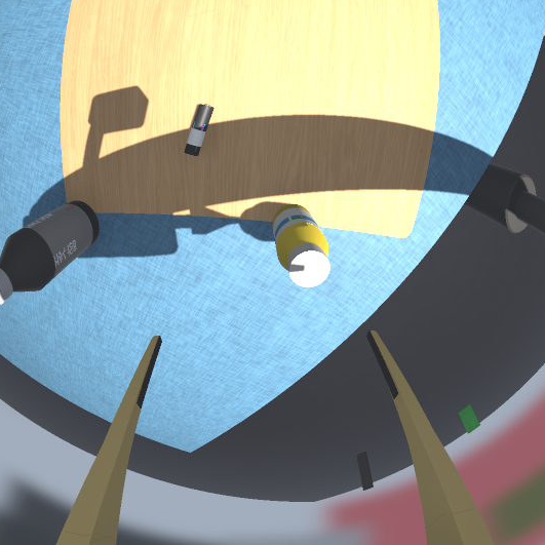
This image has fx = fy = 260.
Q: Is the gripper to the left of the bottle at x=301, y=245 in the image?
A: Yep.
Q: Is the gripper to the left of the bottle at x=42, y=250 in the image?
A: Nope.
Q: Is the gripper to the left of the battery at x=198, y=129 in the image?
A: Nope.
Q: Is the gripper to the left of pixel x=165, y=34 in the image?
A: Nope.
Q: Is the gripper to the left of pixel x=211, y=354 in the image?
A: Nope.
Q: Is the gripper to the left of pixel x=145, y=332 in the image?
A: Nope.
